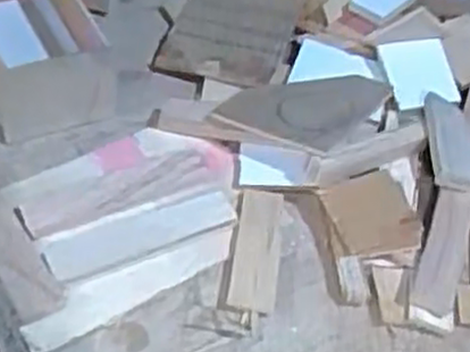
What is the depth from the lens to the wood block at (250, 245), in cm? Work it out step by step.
Edge pixels: (262, 190), (245, 312)
Actual size parallel to the image plane ≈ 8.8 cm
Size in pixels = √((262 − 245)² + (312 − 190)²) = 123 px
Focal length ≈ 800 px
Distance = focal length × actual size / size in pixels = 800 × 8.8 / 123 = 57.2 cm
